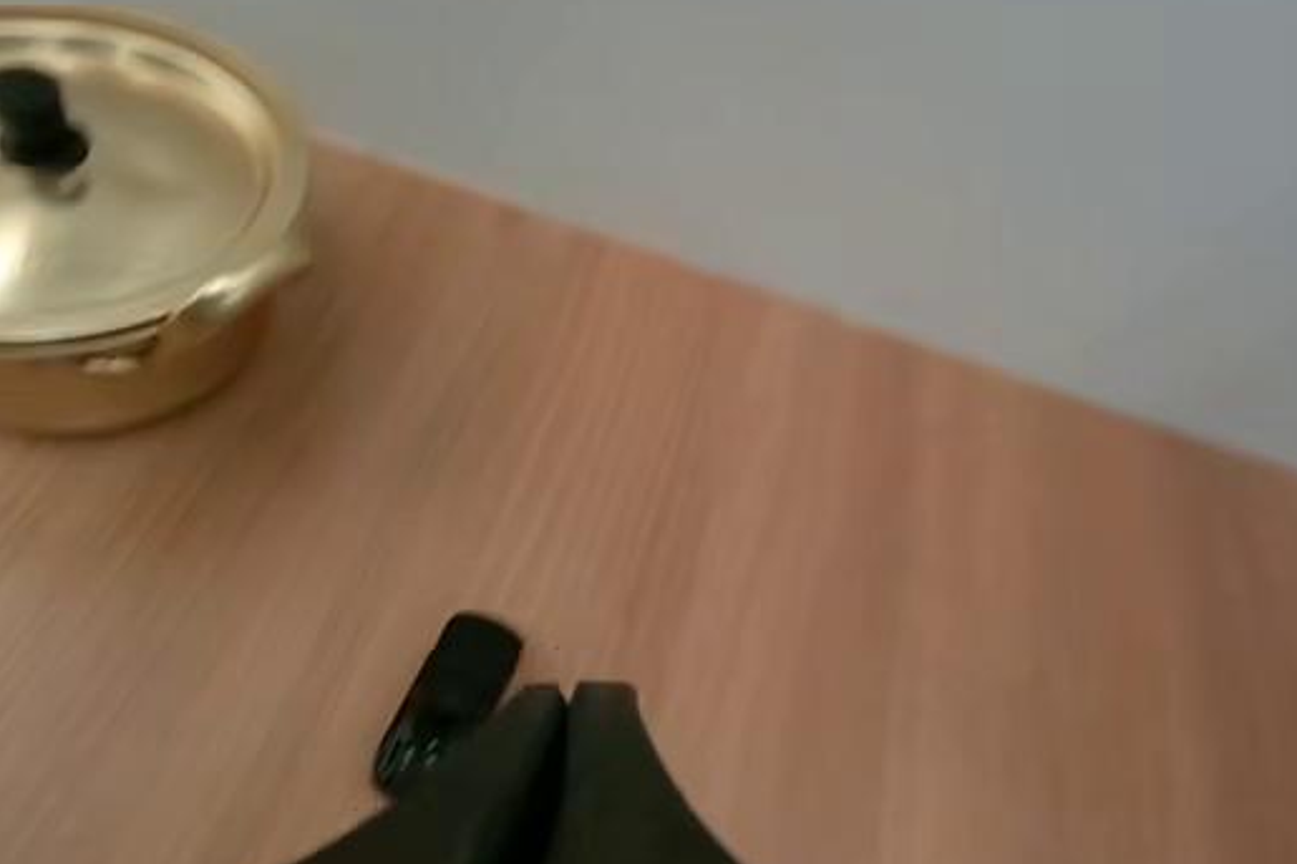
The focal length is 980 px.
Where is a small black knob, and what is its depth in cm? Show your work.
Pixel: (39, 139)
Edges: (0, 131), (65, 110)
Span in the image = √((65 − 0)² + (131 − 110)²) = 68 px
Physical span ≈ 2.0 cm
Depth = focal length × physical span / span in the image = 980 × 2.0 / 68 = 28.8 cm
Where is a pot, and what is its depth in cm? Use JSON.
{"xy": [89, 172], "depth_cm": 32.2}
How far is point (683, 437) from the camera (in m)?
0.416
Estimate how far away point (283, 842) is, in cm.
28.9
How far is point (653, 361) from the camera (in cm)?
43.6
